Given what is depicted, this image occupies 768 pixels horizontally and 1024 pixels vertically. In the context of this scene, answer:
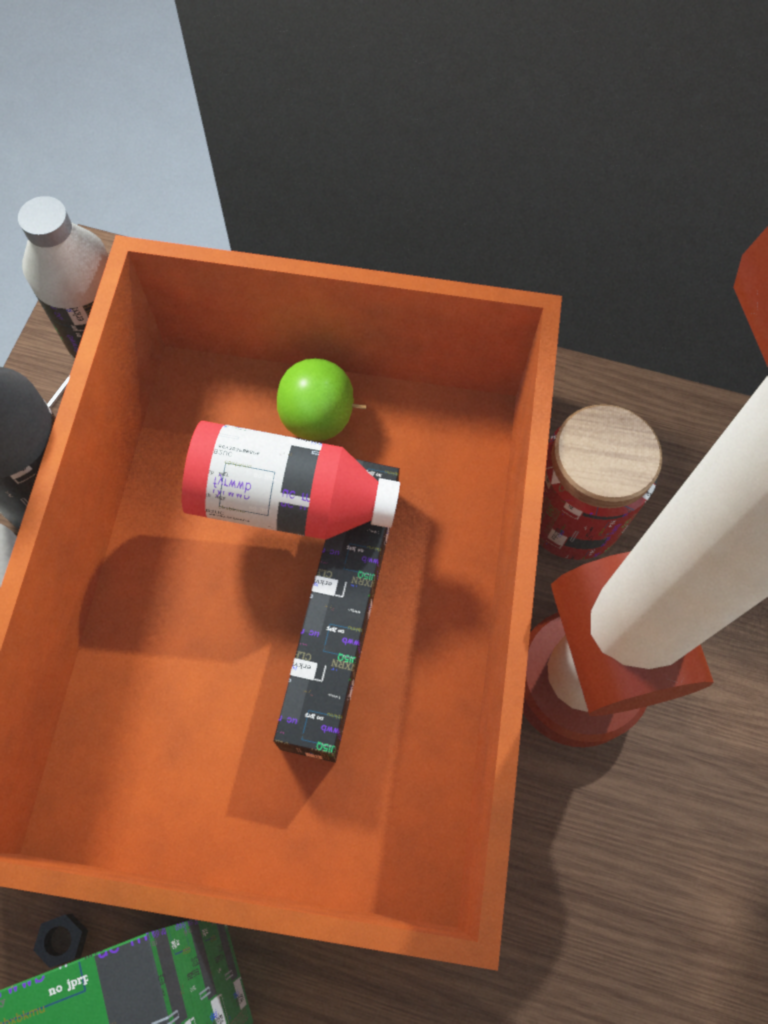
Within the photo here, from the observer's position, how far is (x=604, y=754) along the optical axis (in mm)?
593

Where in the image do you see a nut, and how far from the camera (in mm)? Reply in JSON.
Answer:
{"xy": [46, 937], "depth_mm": 538}

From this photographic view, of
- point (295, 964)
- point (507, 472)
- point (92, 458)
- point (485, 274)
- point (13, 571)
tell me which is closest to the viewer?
point (13, 571)

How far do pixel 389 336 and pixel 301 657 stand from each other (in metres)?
0.238

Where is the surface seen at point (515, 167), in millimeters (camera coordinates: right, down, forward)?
(132, -347, 897)

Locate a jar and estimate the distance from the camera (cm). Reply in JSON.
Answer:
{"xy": [596, 480], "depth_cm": 54.7}

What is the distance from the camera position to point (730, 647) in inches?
24.47

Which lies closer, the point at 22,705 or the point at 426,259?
the point at 22,705

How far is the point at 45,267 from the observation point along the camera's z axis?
58.5cm

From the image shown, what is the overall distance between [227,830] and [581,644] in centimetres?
26.4

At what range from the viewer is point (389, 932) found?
0.443m

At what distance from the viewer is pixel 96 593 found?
0.626 m

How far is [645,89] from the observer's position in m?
0.773

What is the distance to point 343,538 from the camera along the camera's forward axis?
0.595 meters

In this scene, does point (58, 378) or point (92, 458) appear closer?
point (92, 458)

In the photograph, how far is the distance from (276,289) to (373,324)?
0.072 metres

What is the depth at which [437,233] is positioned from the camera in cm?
102.1

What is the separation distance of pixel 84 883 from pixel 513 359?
43.1 centimetres

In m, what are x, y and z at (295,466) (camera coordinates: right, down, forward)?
(-0.054, -0.028, 0.547)
